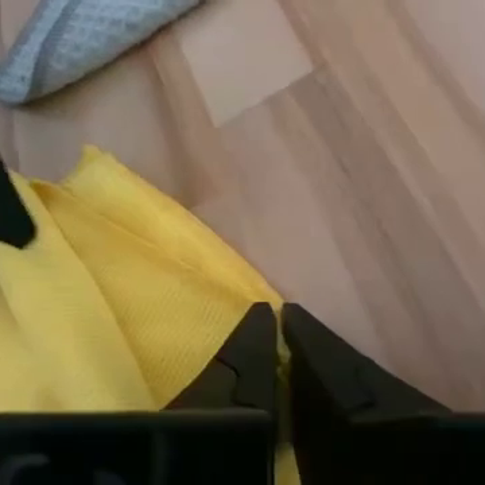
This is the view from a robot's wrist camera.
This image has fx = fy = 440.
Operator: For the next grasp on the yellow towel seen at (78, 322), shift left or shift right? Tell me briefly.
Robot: Hmm, left.
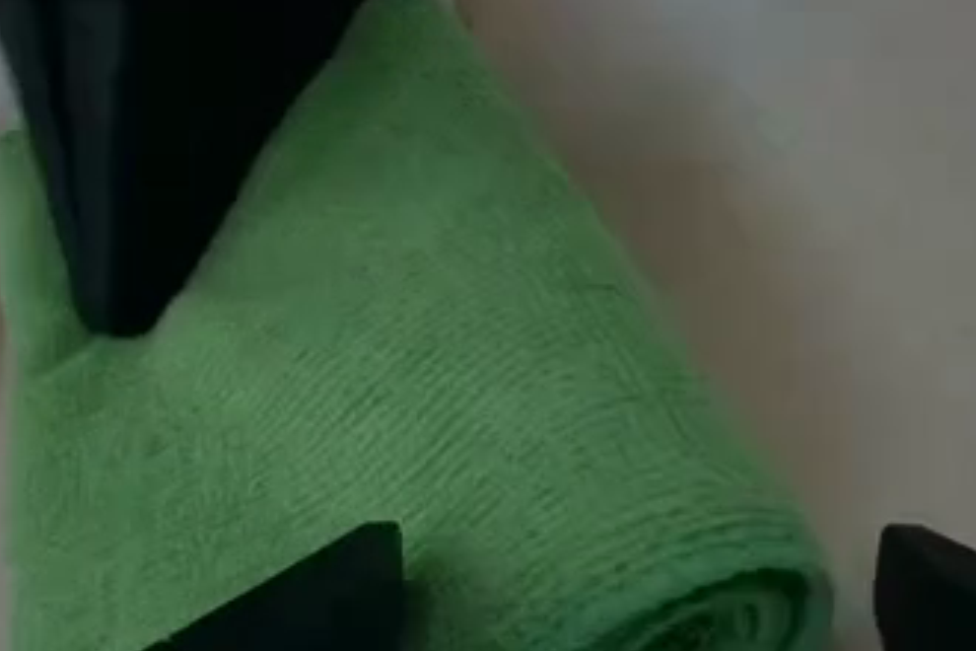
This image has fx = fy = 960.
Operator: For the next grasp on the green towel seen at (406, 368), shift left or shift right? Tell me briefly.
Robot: Hmm, left.
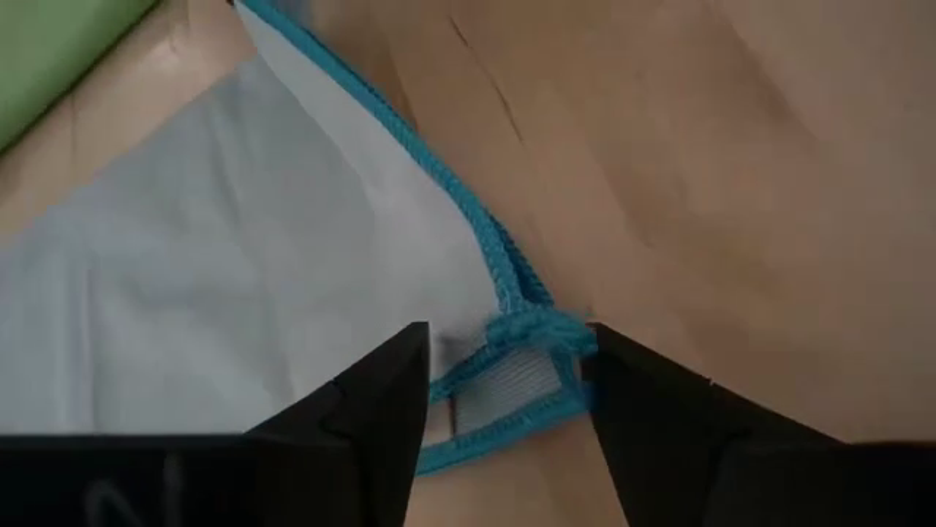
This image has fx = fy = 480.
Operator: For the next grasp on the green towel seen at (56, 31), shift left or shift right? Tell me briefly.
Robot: Hmm, left.
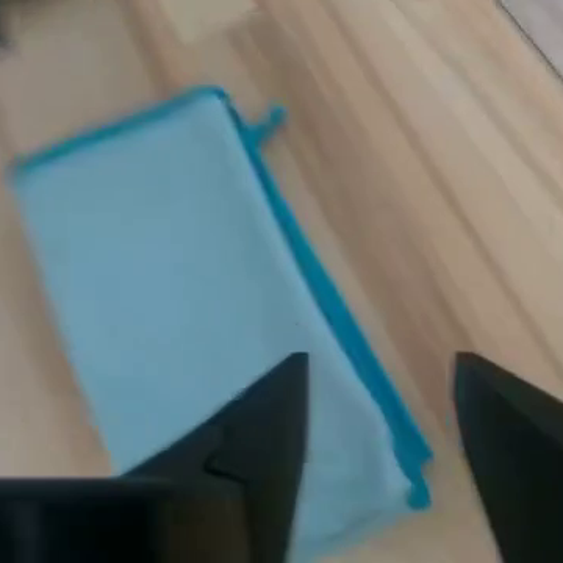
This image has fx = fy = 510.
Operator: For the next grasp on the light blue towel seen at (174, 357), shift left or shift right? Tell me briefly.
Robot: Hmm, left.
